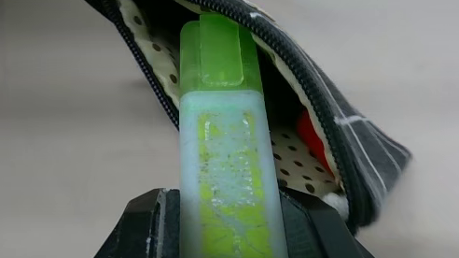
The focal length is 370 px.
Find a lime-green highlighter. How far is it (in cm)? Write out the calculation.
Pixel: (236, 180)
Endpoints: (180, 204), (279, 197)
Apparent size = √((279 − 180)² + (204 − 197)²) = 99 px
True size ≈ 2.3 cm
Depth = focal length × true size / apparent size = 370 × 2.3 / 99 = 8.6 cm
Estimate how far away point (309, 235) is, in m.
0.07
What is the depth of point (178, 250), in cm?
7.1
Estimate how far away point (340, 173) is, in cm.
10.5
